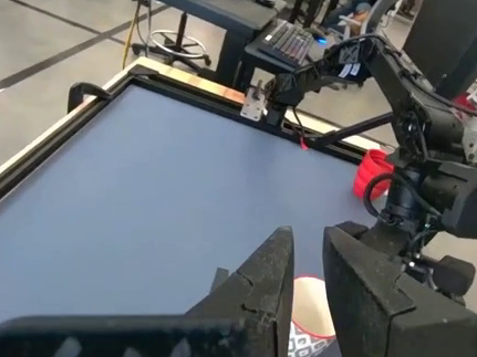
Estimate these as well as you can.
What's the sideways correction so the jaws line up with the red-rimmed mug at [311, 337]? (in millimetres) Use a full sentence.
For the fingers to line up with the red-rimmed mug at [311, 337], the hand should shift 29 millimetres right.
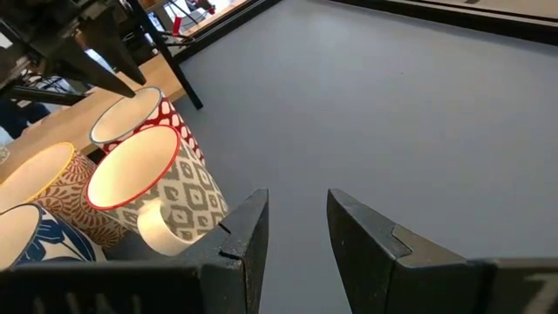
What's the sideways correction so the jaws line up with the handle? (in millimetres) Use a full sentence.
For the fingers to line up with the handle, the hand should shift 89 millimetres left.
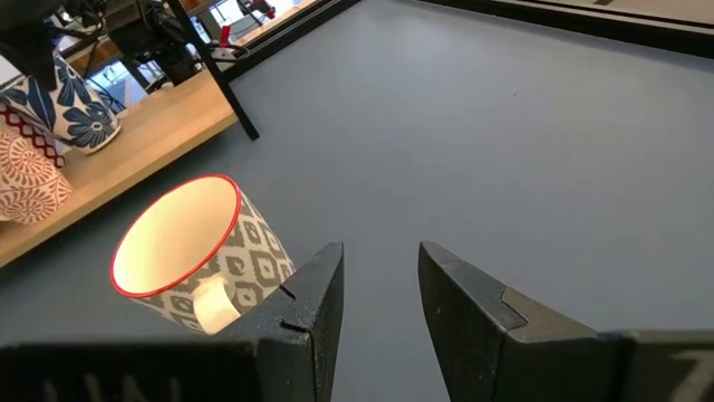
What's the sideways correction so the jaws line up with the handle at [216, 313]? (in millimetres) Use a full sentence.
For the fingers to line up with the handle at [216, 313], the hand should shift 79 millimetres left.
